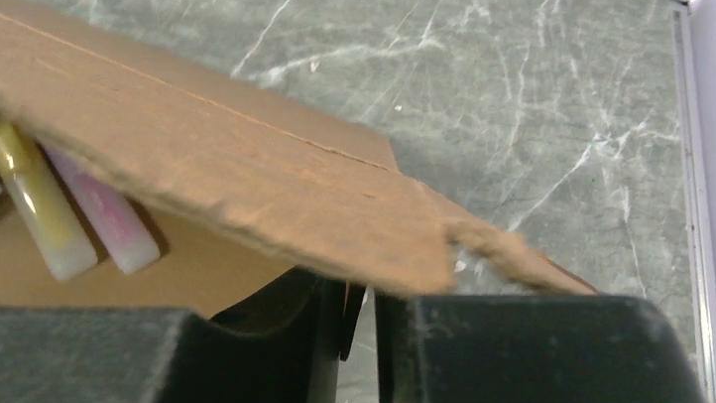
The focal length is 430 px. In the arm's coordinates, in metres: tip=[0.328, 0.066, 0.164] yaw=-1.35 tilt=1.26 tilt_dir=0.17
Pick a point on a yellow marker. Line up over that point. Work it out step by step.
Yellow marker: at (47, 213)
Spot straight below the gripper: (333, 296)
Error right in the image ≈ -0.176 m
Error up in the image ≈ 0.041 m
Image right, in the arm's axes = (cos(yaw), sin(yaw)) = (cos(-1.35), sin(-1.35)) = (0.219, -0.976)
Image up, in the arm's axes = (-sin(yaw), cos(yaw)) = (0.976, 0.219)
Move = error right × image right + error up × image up = -0.176 × (0.219, -0.976) + 0.041 × (0.976, 0.219) = (0.001, 0.181) m
Target = tip + move = (0.328, 0.066) + (0.001, 0.181) = (0.329, 0.247) m
Distance to move = √(0.001² + 0.181²) = 0.181 m
Lined up already (within 0.02 m)? 0.181 ≥ 0.02, so no
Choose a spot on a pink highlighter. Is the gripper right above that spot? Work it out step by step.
Pink highlighter: at (123, 233)
Spot straight below the gripper: (333, 296)
Error right in the image ≈ -0.133 m
Error up in the image ≈ 0.032 m
Image right, in the arm's axes = (cos(yaw), sin(yaw)) = (cos(-1.35), sin(-1.35)) = (0.219, -0.976)
Image up, in the arm's axes = (-sin(yaw), cos(yaw)) = (0.976, 0.219)
Move = error right × image right + error up × image up = -0.133 × (0.219, -0.976) + 0.032 × (0.976, 0.219) = (0.002, 0.137) m
Target = tip + move = (0.328, 0.066) + (0.002, 0.137) = (0.330, 0.203) m
Distance to move = √(0.002² + 0.137²) = 0.137 m
Lined up (within 0.02 m)? 0.137 ≥ 0.02, so no
